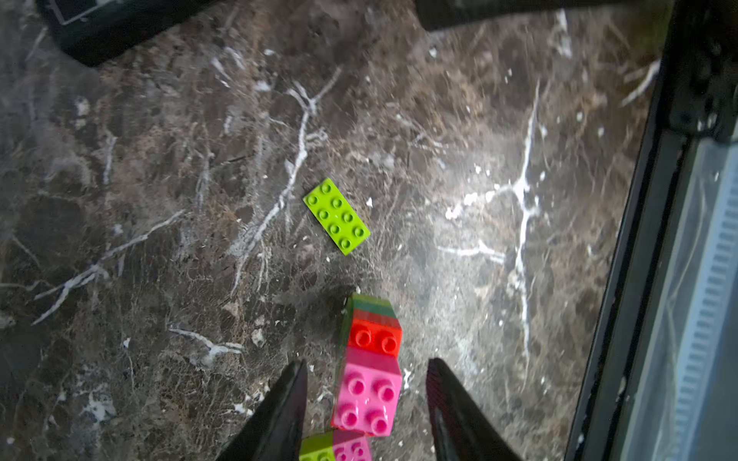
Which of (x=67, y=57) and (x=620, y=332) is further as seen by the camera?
(x=620, y=332)

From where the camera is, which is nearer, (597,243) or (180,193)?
(180,193)

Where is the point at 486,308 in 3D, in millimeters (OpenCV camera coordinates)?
(124, 80, 261)

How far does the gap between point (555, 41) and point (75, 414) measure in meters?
0.576

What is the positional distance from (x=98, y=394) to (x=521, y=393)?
41.2 cm

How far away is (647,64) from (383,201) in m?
0.303

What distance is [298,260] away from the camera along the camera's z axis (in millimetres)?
251

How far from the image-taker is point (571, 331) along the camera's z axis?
265 millimetres

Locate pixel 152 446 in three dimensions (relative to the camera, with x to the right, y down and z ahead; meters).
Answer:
(-0.201, 0.200, 0.247)

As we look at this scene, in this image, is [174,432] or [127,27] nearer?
[127,27]

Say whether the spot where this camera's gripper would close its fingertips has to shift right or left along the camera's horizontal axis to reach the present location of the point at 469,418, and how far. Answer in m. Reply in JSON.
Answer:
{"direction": "right", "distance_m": 0.028}

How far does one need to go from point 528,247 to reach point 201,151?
33.2cm

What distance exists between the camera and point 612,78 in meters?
0.263

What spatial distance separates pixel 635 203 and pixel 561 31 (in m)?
0.181

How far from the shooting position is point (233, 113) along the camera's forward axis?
246 millimetres

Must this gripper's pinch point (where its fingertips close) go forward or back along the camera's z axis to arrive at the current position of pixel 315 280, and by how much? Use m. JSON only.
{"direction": "forward", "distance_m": 0.157}

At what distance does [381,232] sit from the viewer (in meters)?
0.255

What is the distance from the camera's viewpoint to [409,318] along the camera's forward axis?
257mm

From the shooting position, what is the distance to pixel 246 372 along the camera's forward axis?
0.821 feet

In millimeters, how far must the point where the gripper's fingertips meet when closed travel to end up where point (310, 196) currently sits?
170

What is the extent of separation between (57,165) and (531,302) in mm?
472

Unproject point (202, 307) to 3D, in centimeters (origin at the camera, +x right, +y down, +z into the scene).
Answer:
(-15.3, 7.5, 24.7)

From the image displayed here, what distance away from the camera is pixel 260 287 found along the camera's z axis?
25.0 centimetres

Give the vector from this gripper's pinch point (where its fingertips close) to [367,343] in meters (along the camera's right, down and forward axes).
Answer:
(0.003, 0.016, 0.058)

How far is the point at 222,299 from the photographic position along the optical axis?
0.248 m
